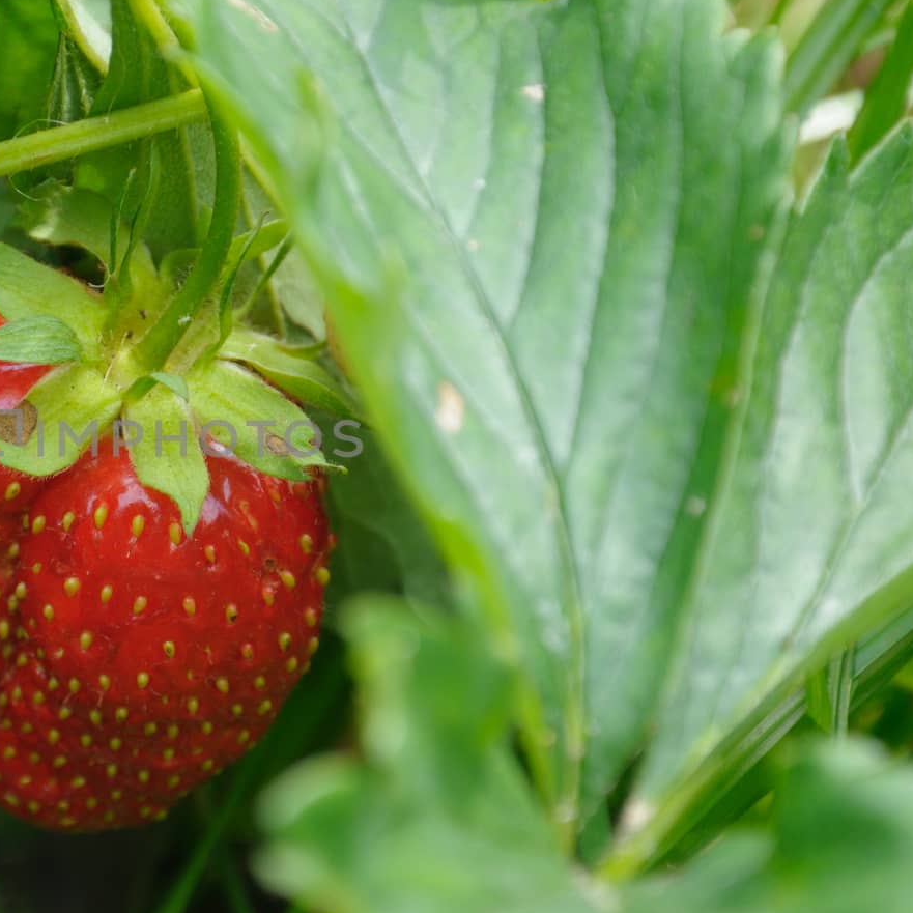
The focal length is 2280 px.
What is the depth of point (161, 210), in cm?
17.8
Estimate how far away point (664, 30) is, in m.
0.163
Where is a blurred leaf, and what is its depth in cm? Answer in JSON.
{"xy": [522, 276], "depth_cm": 15.5}
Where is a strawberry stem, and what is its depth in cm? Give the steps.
Position in the image: (203, 259)
Endpoints: (141, 392), (240, 140)
Apparent span = √((240 - 141)² + (392 - 140)²) = 271 px
Actual span ≈ 2.0 cm
Depth = focal length × actual span / apparent span = 2280 × 2.0 / 271 = 16.8 cm
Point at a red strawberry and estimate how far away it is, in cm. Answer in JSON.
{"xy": [43, 593], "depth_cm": 17.8}
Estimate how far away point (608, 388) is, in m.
0.151
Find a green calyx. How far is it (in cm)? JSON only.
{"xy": [139, 390], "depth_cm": 17.2}
